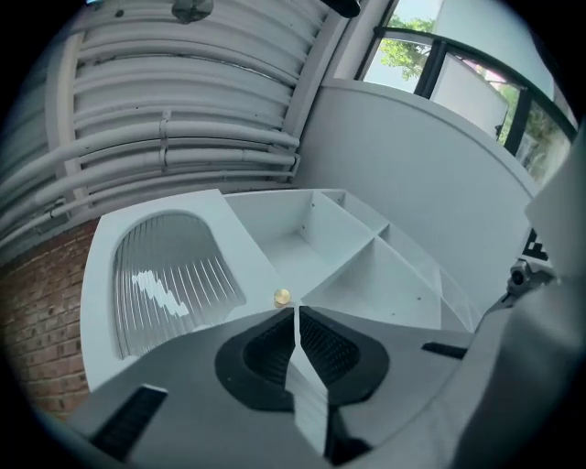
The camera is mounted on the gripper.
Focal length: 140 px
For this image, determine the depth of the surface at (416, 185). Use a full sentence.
The range from the camera to the surface at (416, 185) is 27.1 in.
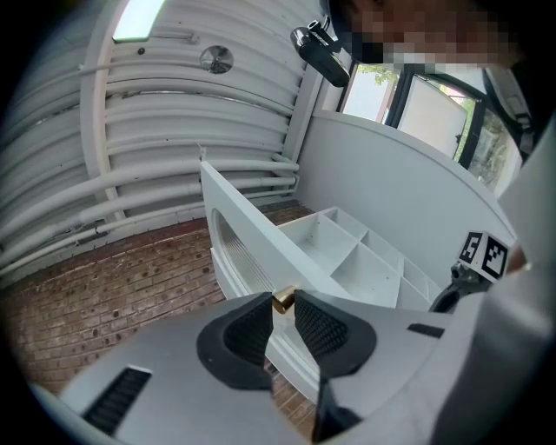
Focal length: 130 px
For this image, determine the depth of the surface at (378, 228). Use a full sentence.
The range from the camera to the surface at (378, 228) is 42.2 in.
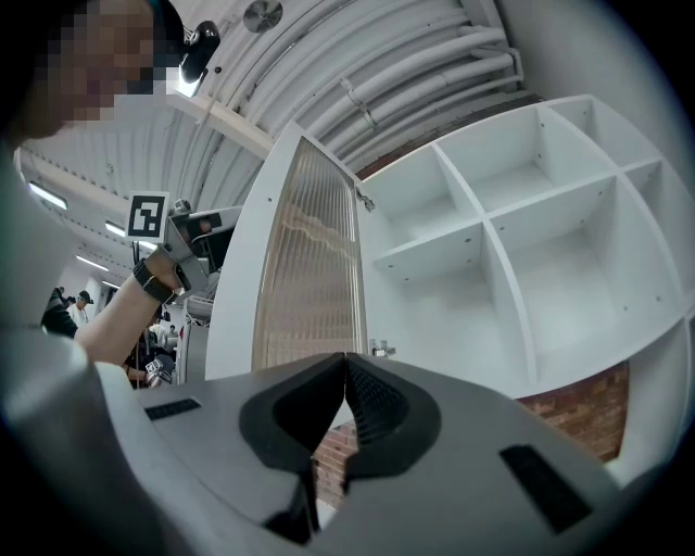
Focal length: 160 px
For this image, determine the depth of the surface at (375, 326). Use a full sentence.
The range from the camera to the surface at (375, 326) is 13.3 in.
